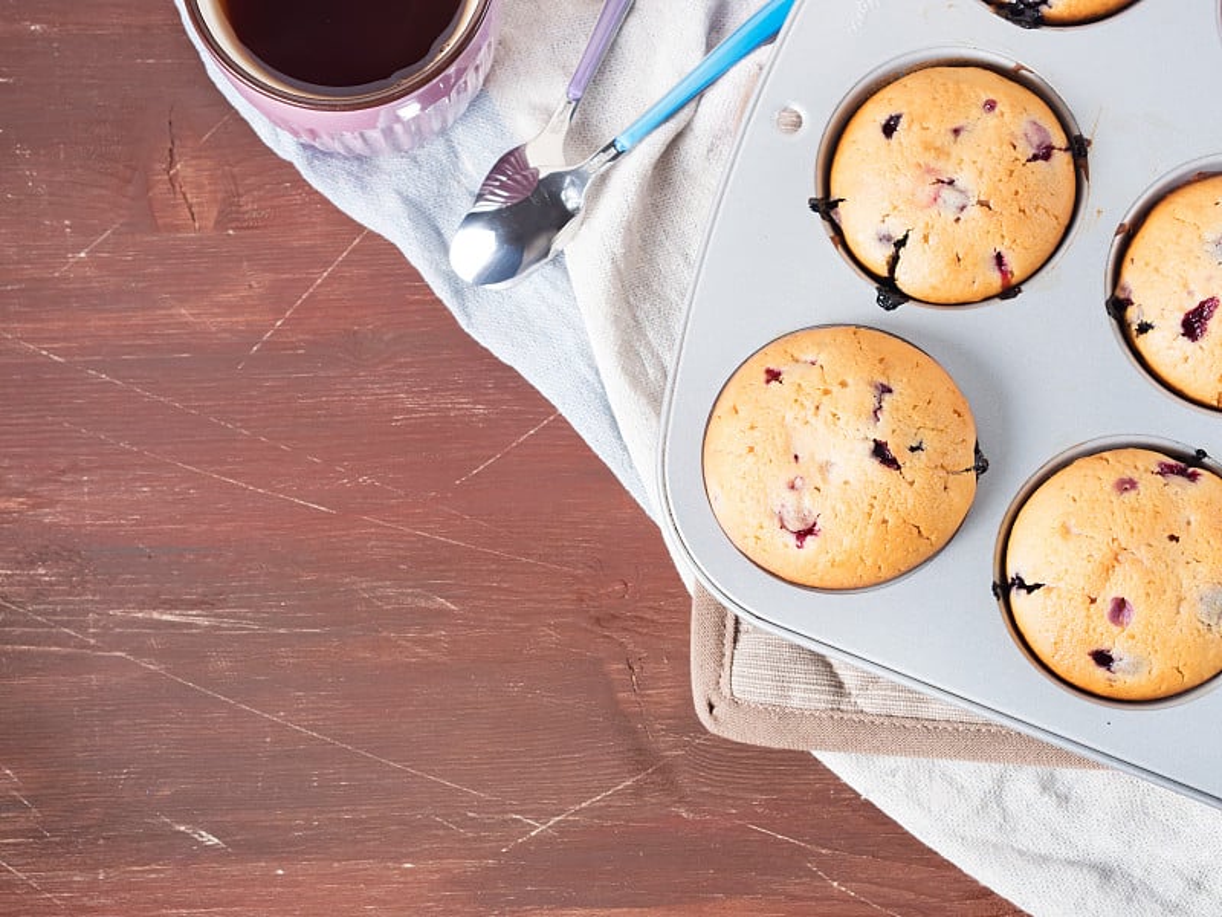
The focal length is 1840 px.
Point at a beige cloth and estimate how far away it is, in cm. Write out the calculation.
Position in the image: (833, 702)
Edges: (692, 662), (1095, 766)
Size in the image = √((1095 - 692)² + (766 - 662)²) = 416 px
Actual size ≈ 11.7 cm
Depth = focal length × actual size / size in the image = 1840 × 11.7 / 416 = 51.8 cm
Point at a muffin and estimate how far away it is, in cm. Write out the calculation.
Position in the image: (839, 457)
Edges: (704, 463), (976, 451)
Size in the image = √((976 - 704)² + (463 - 451)²) = 272 px
Actual size ≈ 6.8 cm
Depth = focal length × actual size / size in the image = 1840 × 6.8 / 272 = 46.0 cm
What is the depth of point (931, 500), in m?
0.458
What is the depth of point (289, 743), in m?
0.543
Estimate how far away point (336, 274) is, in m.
0.534
